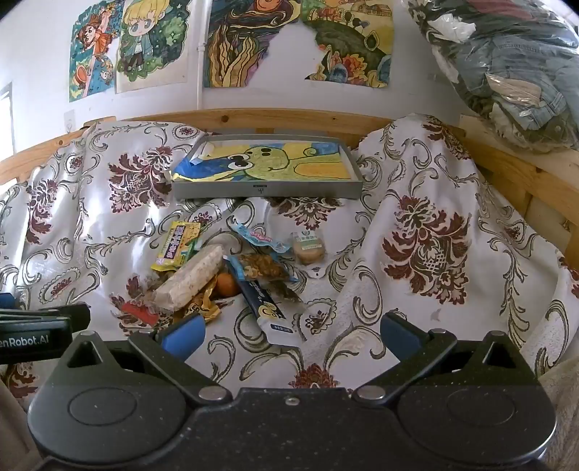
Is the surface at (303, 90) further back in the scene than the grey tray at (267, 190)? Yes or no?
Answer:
yes
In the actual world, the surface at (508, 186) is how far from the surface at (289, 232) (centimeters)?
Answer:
Around 47.8 cm, point to point.
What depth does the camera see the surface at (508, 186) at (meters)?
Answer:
That's 0.428 m.
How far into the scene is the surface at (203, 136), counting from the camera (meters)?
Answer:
It's about 0.615 m away.
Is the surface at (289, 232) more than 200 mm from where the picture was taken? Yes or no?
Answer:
yes
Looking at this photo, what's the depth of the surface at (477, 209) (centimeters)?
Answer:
Looks like 33.3 cm.
